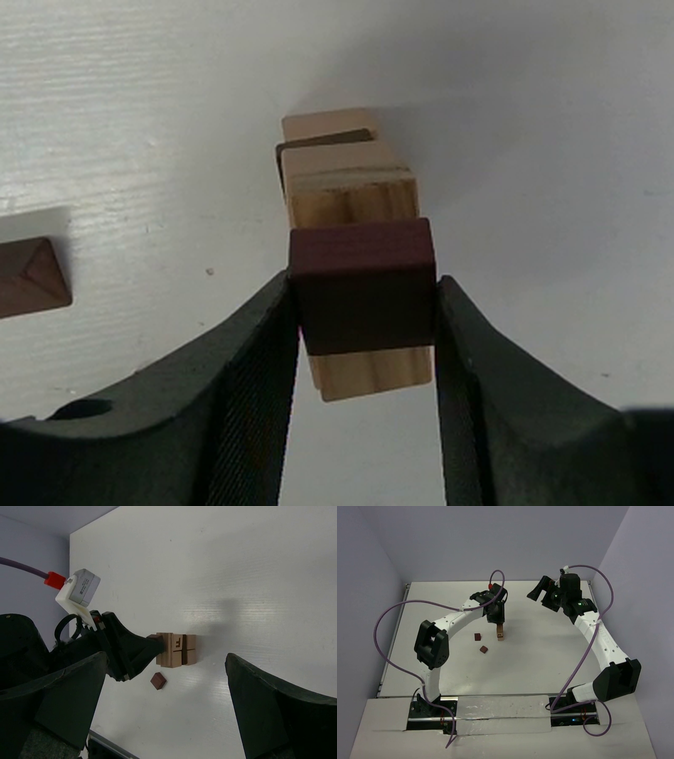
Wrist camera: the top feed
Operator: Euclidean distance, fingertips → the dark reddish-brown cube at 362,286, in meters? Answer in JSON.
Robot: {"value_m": 0.015}
